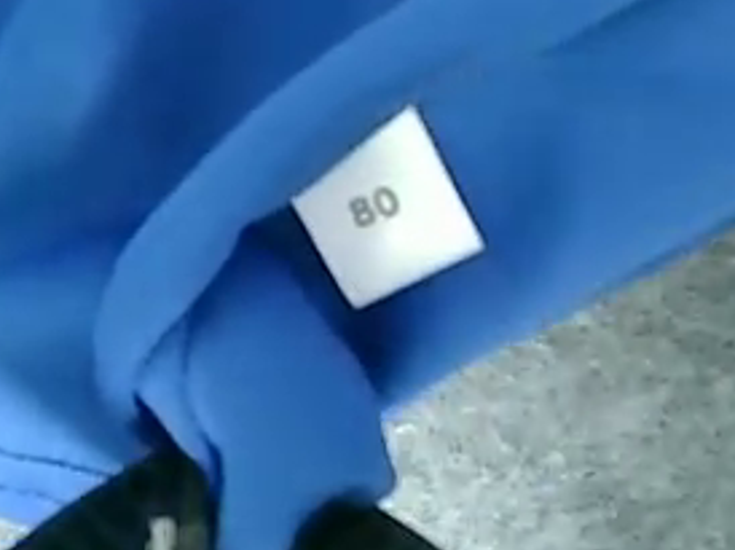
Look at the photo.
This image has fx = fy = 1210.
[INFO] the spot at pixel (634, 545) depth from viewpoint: 0.211 m
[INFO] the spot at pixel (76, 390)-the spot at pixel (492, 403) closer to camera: the spot at pixel (76, 390)
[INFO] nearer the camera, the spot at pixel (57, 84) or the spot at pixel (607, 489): the spot at pixel (57, 84)
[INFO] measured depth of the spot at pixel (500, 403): 0.189 m
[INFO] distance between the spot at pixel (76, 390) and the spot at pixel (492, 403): 0.073 m
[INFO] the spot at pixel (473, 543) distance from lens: 0.204 m
